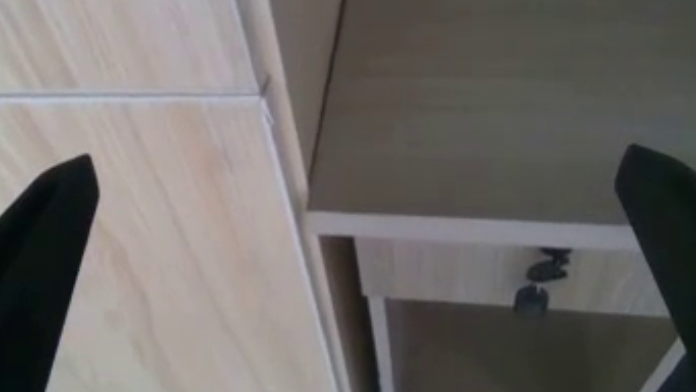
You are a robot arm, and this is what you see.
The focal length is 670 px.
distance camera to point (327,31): 20.4 inches
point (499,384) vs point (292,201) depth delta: 19.0 inches
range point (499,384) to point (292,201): 23.6 inches
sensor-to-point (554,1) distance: 22.0 inches
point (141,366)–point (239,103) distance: 17.7 inches
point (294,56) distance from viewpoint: 16.1 inches
